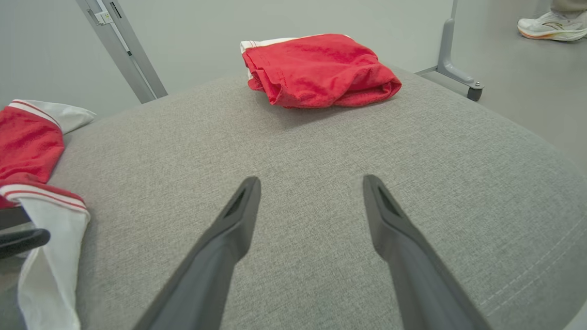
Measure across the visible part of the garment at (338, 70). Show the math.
Real span ≈ 16.0 cm
Edges: (248, 74), (388, 68)
Apparent span = √((388 - 248)² + (74 - 68)²) = 140 px
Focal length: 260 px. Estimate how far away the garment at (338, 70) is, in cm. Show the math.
Depth = focal length × real span / apparent span = 260 × 16.0 / 140 = 29.7 cm
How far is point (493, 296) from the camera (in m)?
0.154
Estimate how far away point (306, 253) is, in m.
0.178
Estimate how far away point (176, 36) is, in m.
0.640
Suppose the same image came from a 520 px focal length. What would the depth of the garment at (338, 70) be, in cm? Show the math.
Depth = focal length × real span / apparent span = 520 × 16.0 / 140 = 59.4 cm
